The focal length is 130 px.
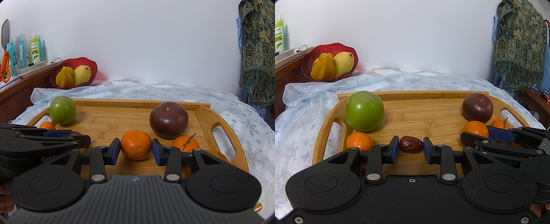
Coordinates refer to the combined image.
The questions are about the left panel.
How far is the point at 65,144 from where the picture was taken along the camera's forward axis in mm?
105

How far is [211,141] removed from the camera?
178 mm

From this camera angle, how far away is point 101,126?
232 mm

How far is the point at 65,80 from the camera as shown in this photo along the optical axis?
418 mm

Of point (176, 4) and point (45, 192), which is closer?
point (45, 192)

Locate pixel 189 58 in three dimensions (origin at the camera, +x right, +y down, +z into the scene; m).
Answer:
(0.242, -0.234, 0.516)

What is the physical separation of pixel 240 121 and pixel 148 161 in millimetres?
264

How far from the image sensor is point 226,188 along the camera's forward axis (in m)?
0.04

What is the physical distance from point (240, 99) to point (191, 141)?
1.531 feet

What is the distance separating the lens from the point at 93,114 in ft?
0.88

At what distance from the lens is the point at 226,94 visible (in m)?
0.45

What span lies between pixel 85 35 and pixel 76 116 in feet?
1.64

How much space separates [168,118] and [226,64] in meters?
0.55

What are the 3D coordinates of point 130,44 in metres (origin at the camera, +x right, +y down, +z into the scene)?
(-0.028, -0.303, 0.536)

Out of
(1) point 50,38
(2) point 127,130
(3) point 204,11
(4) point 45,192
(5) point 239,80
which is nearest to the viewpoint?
(4) point 45,192

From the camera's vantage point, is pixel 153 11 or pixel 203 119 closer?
pixel 203 119

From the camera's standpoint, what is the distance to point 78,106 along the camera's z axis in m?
0.30
